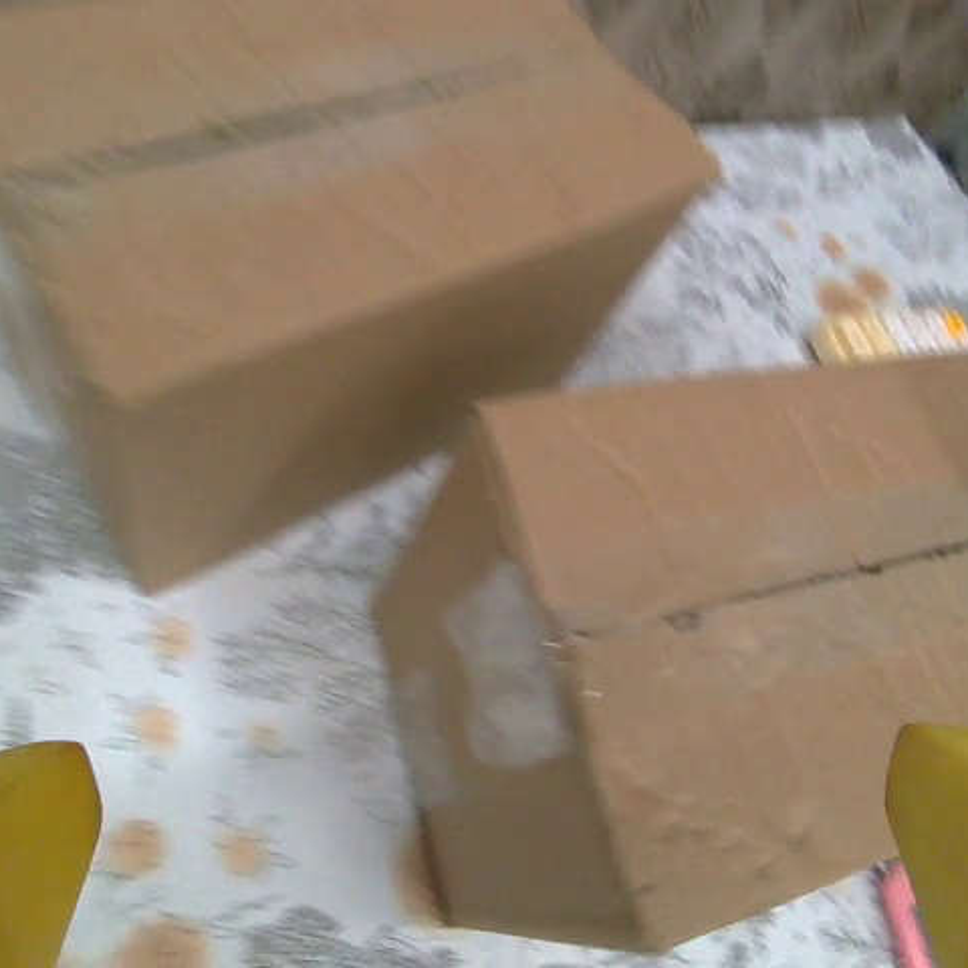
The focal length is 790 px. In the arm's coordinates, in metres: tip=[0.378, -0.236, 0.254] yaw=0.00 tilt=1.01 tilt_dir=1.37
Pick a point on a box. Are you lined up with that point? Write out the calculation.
Box: pixel (672, 606)
Where the gripper would land if lowered vertically: (300, 890)
Offset right in the picture ~ 0.071 m
Offset up in the picture ~ 0.055 m
Picture right, in the arm's axes = (cos(yaw), sin(yaw)) = (cos(0.00), sin(0.00)) = (1.000, 0.000)
Picture up, in the arm's axes = (-sin(yaw), cos(yaw)) = (0.000, 1.000)
Move = offset right * picture right + offset up * picture up = 0.071 * (1.000, 0.000) + 0.055 * (0.000, 1.000) = (0.071, 0.055) m
Goal = tip + move = (0.378, -0.236) + (0.071, 0.055) = (0.449, -0.181) m
Length of the move = sqrt(0.071**2 + 0.055**2) = 0.090 m
Lined up (within 0.02 m)? 0.090 >= 0.02, so no
